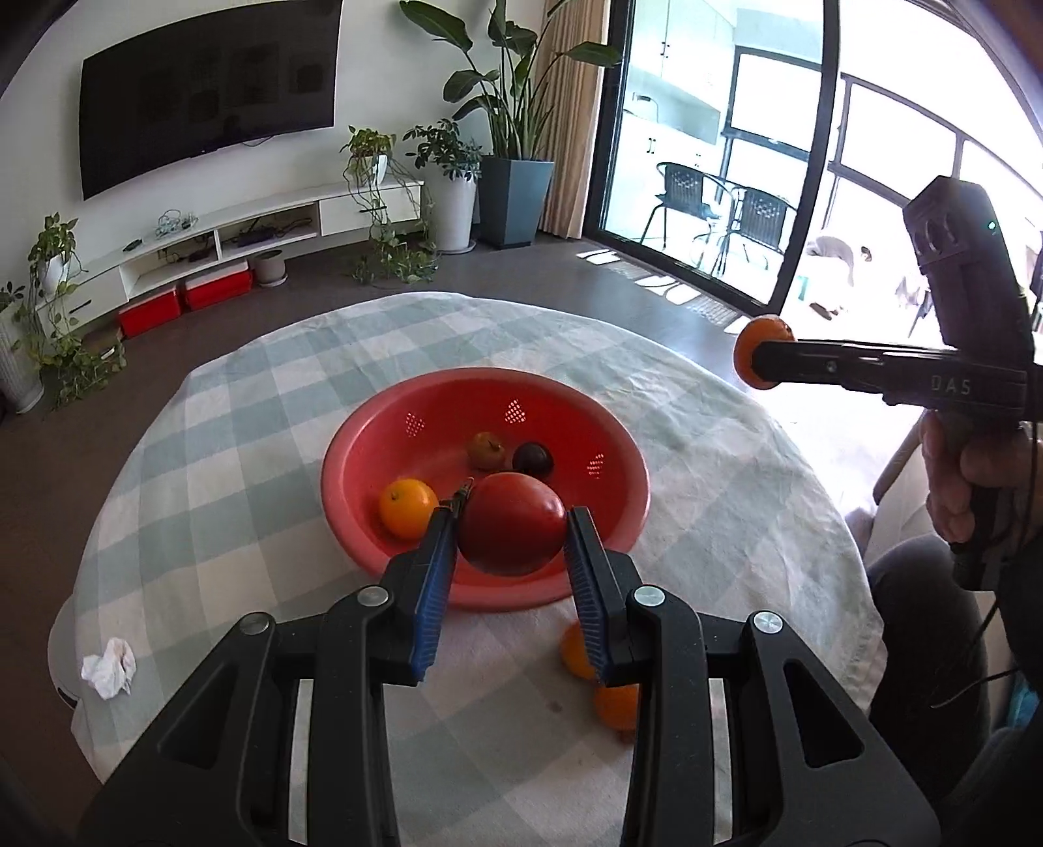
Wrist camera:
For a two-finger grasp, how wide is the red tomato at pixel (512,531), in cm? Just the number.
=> 3.1
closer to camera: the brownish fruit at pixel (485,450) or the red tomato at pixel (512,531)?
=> red tomato
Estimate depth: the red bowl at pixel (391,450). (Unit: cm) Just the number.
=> 28.2
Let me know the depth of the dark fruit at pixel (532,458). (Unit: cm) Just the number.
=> 29.2
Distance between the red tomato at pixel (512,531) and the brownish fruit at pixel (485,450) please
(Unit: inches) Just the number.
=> 7.6
